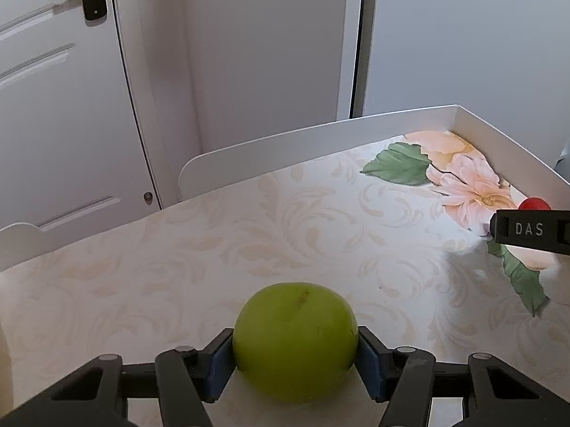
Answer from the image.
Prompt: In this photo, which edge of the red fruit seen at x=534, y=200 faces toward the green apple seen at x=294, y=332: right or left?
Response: left

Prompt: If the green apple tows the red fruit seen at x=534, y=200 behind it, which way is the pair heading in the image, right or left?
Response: left

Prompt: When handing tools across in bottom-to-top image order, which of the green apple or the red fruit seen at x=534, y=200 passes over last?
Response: the red fruit

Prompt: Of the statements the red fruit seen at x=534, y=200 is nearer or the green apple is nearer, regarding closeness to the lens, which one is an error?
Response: the red fruit is nearer

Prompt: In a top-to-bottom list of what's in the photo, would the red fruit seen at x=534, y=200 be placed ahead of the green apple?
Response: yes

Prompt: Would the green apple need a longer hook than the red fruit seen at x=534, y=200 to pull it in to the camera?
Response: no

